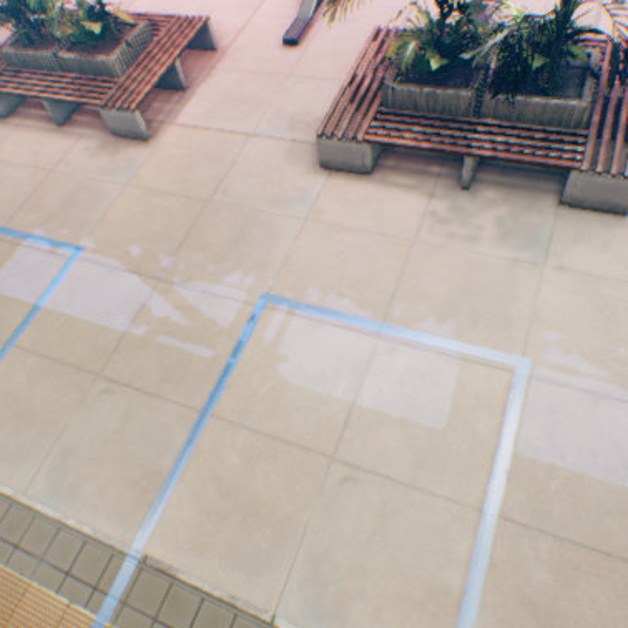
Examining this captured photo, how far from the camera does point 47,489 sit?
5.53 m

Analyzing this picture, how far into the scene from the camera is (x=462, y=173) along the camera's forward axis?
6.98 metres

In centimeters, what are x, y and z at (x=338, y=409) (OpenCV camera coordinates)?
(24, 103, 567)

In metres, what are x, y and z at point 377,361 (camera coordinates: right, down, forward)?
(0.69, 0.53, 5.94)

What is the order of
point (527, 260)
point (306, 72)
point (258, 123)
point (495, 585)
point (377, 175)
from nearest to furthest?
point (495, 585) < point (527, 260) < point (377, 175) < point (258, 123) < point (306, 72)

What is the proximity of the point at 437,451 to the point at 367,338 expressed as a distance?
1481 mm

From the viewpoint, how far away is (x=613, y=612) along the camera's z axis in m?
4.41

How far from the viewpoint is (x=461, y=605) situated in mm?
4544

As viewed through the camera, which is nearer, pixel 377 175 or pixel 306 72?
pixel 377 175

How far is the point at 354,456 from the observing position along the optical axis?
211 inches

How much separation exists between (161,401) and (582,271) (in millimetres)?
5025

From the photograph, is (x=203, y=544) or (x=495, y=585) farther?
(x=203, y=544)

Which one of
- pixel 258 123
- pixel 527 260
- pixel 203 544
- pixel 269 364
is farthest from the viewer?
pixel 258 123

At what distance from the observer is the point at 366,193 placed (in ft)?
24.3

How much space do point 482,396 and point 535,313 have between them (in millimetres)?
1211

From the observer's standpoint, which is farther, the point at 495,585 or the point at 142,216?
the point at 142,216

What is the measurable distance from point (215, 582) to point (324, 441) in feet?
5.56

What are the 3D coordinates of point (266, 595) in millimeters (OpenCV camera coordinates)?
(-437, 2557, 4733)

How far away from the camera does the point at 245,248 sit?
7.12 m

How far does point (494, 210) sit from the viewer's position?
6.96 m

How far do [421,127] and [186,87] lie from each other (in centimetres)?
449

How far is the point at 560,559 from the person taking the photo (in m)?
4.67

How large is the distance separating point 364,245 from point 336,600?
411 cm
